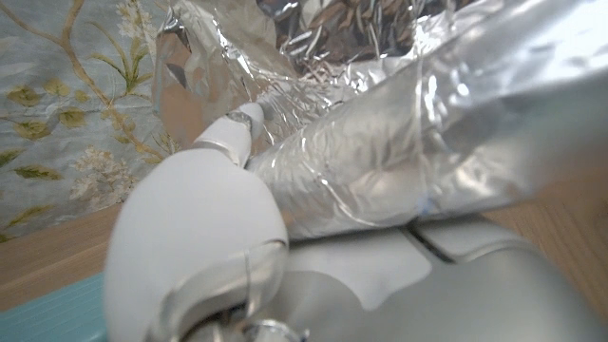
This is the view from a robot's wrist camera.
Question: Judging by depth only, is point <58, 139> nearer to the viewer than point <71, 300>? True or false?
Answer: False

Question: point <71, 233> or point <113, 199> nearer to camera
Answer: Point <71, 233>

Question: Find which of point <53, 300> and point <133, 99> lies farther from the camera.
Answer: Point <133, 99>

